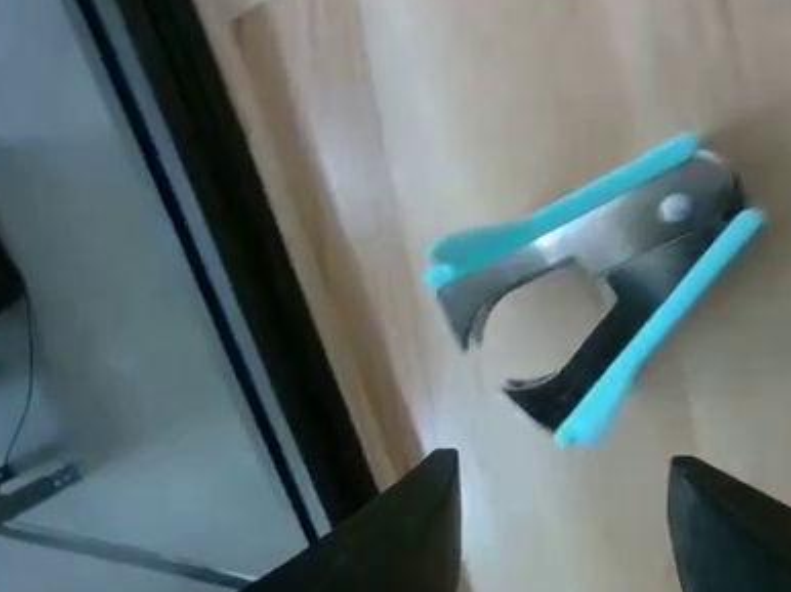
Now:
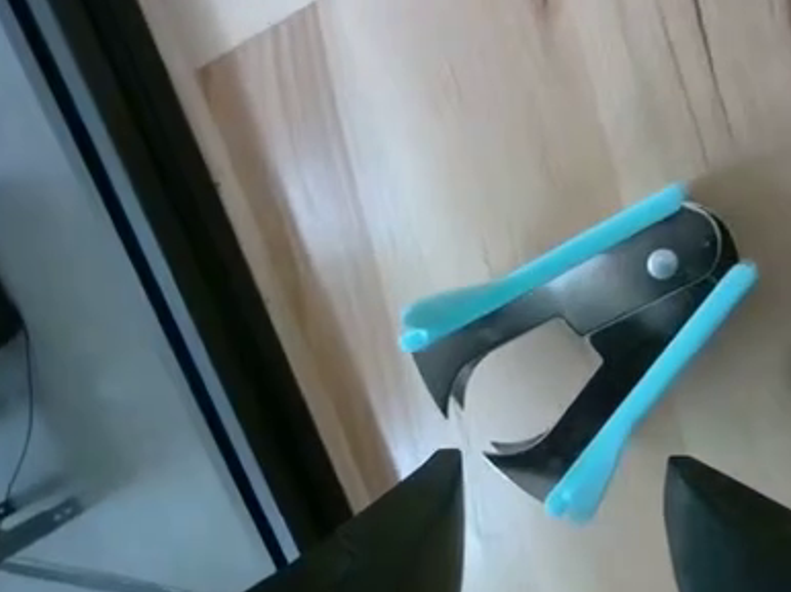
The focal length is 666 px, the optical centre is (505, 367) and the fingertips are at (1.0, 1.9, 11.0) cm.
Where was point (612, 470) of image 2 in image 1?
[617, 406]
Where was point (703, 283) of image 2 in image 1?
[713, 227]
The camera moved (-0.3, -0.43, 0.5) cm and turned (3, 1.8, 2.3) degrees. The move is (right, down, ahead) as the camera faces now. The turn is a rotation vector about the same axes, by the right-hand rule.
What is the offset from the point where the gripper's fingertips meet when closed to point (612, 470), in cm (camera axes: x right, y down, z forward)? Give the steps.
In image 1: (617, 406)
Lens distortion: small
Without the rotation = (617, 406) rotated by (-3, -1.8, -2.3) degrees = (598, 437)
Parallax in y = 437 - 470 = -33 px
Pixels from centre = 437 - 367 = 70 px
Depth = (focal length * move down - pixels from centre * move ahead) / parallax = (666 * (-0.43) - 70 * 0.5) / (-33) = (-286.38 - 35) / (-33) = -321.38 / (-33) = 9.7 cm
Right of the camera = (x - centre x) * depth / focal length = (612 - 505) * 9.7 / 666 = 1.6 cm
Down from the camera = (y - centre y) * depth / focal length = (470 - 367) * 9.7 / 666 = 1.5 cm
From the fingertips = (right, down, depth) - fingertips = (1.6, 1.5, 9.7) - (1.0, 1.9, 11.0) = (0.6, -0.4, -1.3) cm
If I closed now, would that point be between the fingertips? yes
